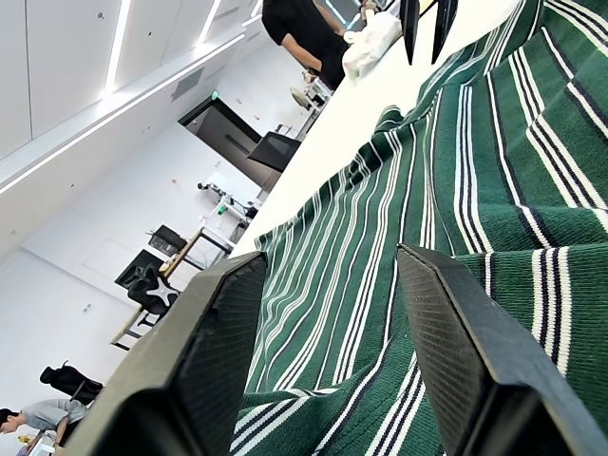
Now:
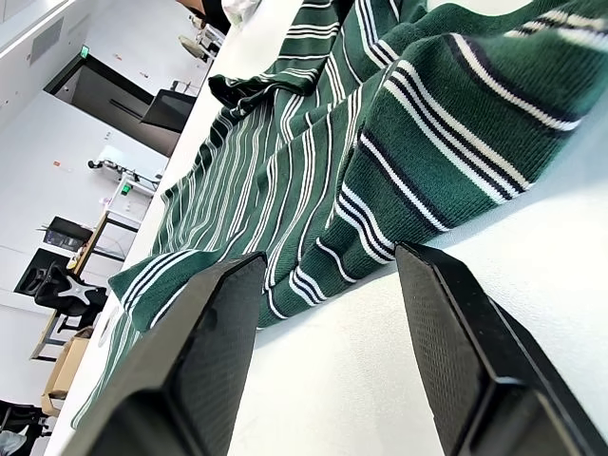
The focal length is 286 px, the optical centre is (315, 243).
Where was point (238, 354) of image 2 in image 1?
on the gripper
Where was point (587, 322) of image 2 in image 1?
out of view
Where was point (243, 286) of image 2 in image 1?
on the gripper
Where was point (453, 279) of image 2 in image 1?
on the gripper
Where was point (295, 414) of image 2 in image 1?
out of view
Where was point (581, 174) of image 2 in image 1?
out of view
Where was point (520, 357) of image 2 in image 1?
on the gripper
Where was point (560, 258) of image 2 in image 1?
out of view
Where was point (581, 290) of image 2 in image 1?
out of view
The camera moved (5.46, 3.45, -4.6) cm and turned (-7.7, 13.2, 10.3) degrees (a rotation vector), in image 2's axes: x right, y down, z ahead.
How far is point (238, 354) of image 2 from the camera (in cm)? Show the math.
In image 1: it moves with the camera, so can't triangulate
Estimated depth ≈ 7.8 cm
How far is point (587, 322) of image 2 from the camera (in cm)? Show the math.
In image 1: out of view, so can't triangulate
Estimated depth ≈ 6.9 cm
